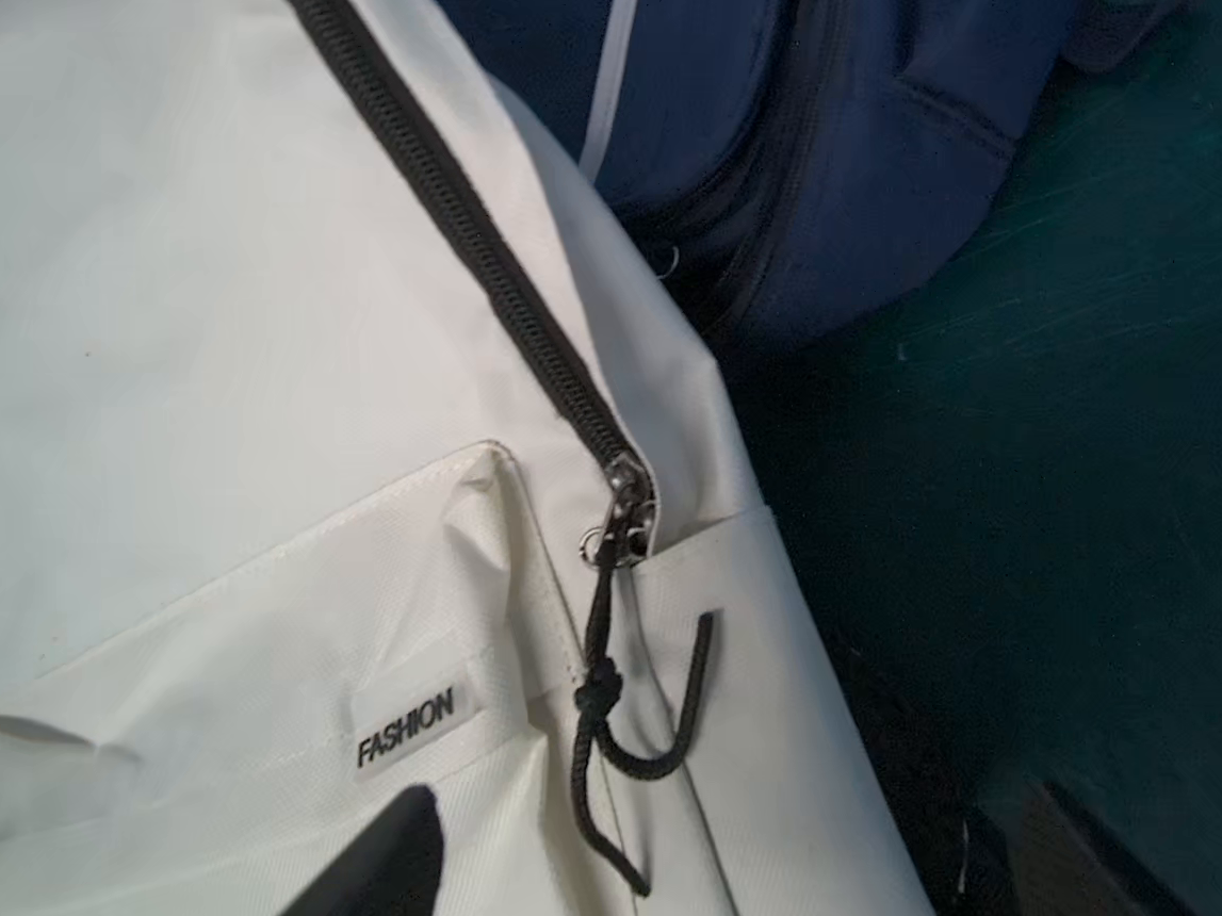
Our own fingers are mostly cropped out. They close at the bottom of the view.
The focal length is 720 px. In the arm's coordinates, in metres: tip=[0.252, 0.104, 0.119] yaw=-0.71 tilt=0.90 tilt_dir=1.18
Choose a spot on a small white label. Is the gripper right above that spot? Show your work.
Small white label: pixel (407, 725)
Going straight down, the gripper lands at: (834, 813)
Offset right in the picture ≈ -0.104 m
Offset up in the picture ≈ 0.016 m
Picture right, in the arm's axes = (cos(yaw), sin(yaw)) = (cos(-0.71), sin(-0.71)) = (0.758, -0.652)
Picture up, in the arm's axes = (-sin(yaw), cos(yaw)) = (0.652, 0.758)
Move = offset right * picture right + offset up * picture up = -0.104 * (0.758, -0.652) + 0.016 * (0.652, 0.758) = (-0.068, 0.080) m
Goal = tip + move = (0.252, 0.104) + (-0.068, 0.080) = (0.184, 0.184) m
Length of the move = sqrt((-0.068)^2 + 0.080^2) = 0.105 m
Lined up (within 0.02 m)? 0.105 >= 0.02, so no
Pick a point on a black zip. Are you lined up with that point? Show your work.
Black zip: pixel (457, 193)
Going straight down, the gripper lands at: (834, 813)
Offset right in the picture ≈ -0.055 m
Offset up in the picture ≈ 0.112 m
Picture right, in the arm's axes = (cos(yaw), sin(yaw)) = (cos(-0.71), sin(-0.71)) = (0.758, -0.652)
Picture up, in the arm's axes = (-sin(yaw), cos(yaw)) = (0.652, 0.758)
Move = offset right * picture right + offset up * picture up = -0.055 * (0.758, -0.652) + 0.112 * (0.652, 0.758) = (0.031, 0.121) m
Goal = tip + move = (0.252, 0.104) + (0.031, 0.121) = (0.283, 0.225) m
Length of the move = sqrt(0.031^2 + 0.121^2) = 0.125 m
Lined up (within 0.02 m)? 0.125 >= 0.02, so no
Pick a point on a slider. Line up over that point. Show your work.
Slider: pixel (625, 503)
Going straight down, the gripper lands at: (834, 813)
Offset right in the picture ≈ -0.038 m
Offset up in the picture ≈ 0.061 m
Picture right, in the arm's axes = (cos(yaw), sin(yaw)) = (cos(-0.71), sin(-0.71)) = (0.758, -0.652)
Picture up, in the arm's axes = (-sin(yaw), cos(yaw)) = (0.652, 0.758)
Move = offset right * picture right + offset up * picture up = -0.038 * (0.758, -0.652) + 0.061 * (0.652, 0.758) = (0.011, 0.071) m
Goal = tip + move = (0.252, 0.104) + (0.011, 0.071) = (0.263, 0.175) m
Length of the move = sqrt(0.011^2 + 0.071^2) = 0.072 m
Lined up before the move (within 0.02 m)? 0.072 >= 0.02, so no
